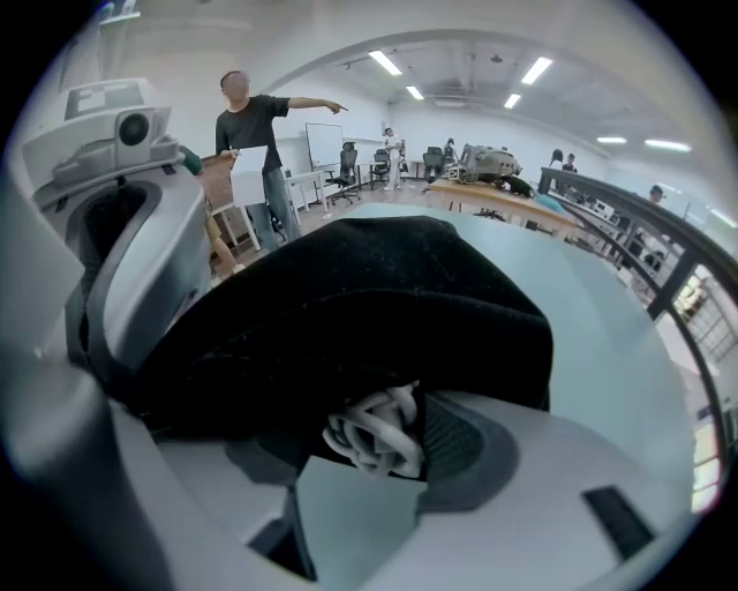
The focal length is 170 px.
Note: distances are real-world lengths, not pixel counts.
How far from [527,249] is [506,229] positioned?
0.10 meters

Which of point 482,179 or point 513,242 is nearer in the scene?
point 513,242

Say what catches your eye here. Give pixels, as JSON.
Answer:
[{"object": "knotted white cord", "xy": [376, 433]}]

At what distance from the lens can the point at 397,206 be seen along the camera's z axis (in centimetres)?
46.8

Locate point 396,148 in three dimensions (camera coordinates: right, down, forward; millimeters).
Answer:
(672, -3837, 3616)

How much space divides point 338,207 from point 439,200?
9.467 ft

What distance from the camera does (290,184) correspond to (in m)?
2.14

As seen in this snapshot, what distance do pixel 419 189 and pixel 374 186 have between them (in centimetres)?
138.2

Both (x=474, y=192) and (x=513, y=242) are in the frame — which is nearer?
(x=513, y=242)

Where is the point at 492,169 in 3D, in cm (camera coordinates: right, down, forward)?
(86.3, -90.7, 90.1)

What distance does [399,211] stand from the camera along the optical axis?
0.43 m

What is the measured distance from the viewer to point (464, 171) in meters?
0.83

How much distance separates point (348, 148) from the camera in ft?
8.74

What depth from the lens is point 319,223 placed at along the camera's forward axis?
8.461 feet

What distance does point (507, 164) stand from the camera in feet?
2.83

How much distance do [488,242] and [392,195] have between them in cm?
440.1

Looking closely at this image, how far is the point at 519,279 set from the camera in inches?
8.39
